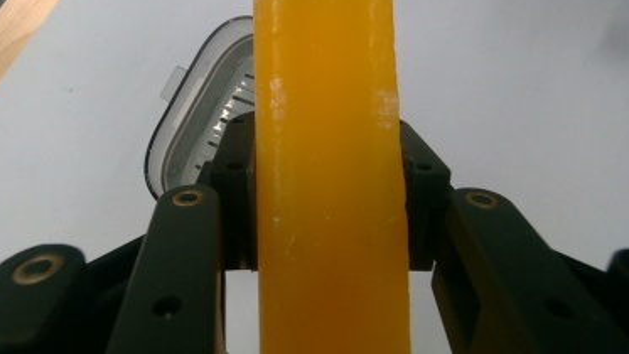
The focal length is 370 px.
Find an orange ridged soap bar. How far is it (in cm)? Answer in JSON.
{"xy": [333, 257], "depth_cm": 7.8}
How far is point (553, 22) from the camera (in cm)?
25.8
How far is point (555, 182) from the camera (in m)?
0.24
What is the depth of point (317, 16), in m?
0.09
